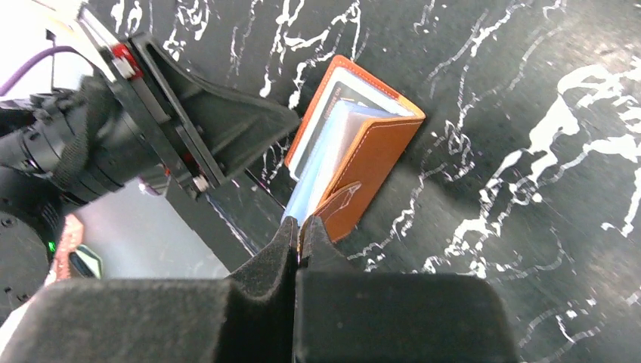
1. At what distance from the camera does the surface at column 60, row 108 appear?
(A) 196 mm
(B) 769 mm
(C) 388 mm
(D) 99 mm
(A) 196 mm
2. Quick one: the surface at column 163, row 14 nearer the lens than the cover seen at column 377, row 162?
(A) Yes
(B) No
(B) No
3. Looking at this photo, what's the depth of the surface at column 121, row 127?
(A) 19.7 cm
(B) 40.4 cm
(A) 19.7 cm
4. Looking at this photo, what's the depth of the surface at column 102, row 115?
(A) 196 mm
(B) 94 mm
(A) 196 mm
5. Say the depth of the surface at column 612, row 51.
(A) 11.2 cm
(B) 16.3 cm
(B) 16.3 cm
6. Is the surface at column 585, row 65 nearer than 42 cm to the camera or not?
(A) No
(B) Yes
(B) Yes
